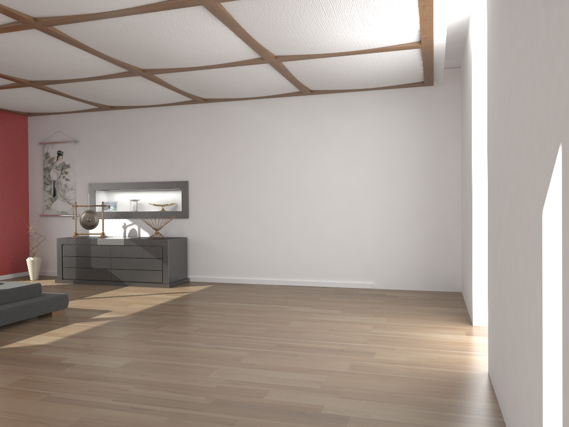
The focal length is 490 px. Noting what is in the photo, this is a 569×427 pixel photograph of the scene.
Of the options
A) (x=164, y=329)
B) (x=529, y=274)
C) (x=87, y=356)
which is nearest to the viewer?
(x=529, y=274)

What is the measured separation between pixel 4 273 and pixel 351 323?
5.40 metres

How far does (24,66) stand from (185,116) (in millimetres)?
2381

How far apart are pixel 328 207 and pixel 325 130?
3.14 ft

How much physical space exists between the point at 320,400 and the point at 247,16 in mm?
2623

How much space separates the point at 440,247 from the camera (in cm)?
577

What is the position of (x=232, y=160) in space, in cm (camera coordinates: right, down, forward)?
(-69, -70, 652)

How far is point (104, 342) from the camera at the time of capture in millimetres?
3659

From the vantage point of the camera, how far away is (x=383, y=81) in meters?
5.27

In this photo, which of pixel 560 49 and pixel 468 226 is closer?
pixel 560 49

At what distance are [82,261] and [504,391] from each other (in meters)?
5.68

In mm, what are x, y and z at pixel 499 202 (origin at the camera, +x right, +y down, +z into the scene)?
(1046, -55, 2400)

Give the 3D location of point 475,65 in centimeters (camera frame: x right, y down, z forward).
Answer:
(157, -122, 405)

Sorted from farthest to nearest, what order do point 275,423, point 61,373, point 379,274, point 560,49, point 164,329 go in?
point 379,274 → point 164,329 → point 61,373 → point 275,423 → point 560,49

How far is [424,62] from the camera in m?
4.69

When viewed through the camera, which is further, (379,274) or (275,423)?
(379,274)

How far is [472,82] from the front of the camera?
13.3 ft

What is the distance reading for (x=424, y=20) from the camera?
3.64 meters

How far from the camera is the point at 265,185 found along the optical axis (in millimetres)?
6391

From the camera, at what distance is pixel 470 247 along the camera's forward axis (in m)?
4.26

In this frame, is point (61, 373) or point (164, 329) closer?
point (61, 373)

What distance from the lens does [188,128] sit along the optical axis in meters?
6.70

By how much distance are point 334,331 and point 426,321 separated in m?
0.90
